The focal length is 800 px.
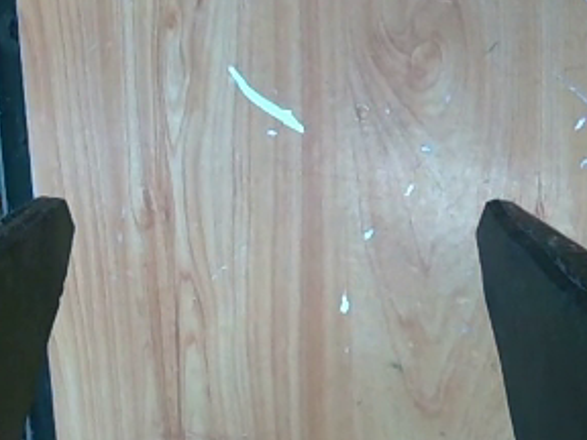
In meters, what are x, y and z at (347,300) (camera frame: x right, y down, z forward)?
(0.018, 0.026, 0.266)

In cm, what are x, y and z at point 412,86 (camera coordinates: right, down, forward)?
(3.6, -4.0, 23.5)

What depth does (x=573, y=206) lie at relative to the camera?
22.2 cm

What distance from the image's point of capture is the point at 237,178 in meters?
0.27

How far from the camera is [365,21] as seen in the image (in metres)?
0.23

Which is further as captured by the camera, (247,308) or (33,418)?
(33,418)

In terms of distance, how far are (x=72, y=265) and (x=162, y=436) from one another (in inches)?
2.97

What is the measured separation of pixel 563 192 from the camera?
22.2 cm

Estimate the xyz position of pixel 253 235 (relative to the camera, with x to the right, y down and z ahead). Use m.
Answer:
(-0.014, 0.005, 0.276)

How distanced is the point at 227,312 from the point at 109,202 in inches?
2.45

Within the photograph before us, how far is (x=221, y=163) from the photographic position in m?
0.28

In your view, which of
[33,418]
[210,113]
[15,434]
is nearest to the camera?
[15,434]

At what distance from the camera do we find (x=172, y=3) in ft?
0.88

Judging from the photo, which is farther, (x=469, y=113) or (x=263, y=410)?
(x=263, y=410)

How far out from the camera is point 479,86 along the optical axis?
225mm

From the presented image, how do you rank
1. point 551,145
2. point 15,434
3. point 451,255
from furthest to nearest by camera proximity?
point 451,255 → point 551,145 → point 15,434

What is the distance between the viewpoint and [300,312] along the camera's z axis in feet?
0.91

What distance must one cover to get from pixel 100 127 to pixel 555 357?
0.22m

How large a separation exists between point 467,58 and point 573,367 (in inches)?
5.45

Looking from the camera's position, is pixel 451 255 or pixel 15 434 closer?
pixel 15 434

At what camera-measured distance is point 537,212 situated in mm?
227

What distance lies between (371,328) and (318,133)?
6.6cm
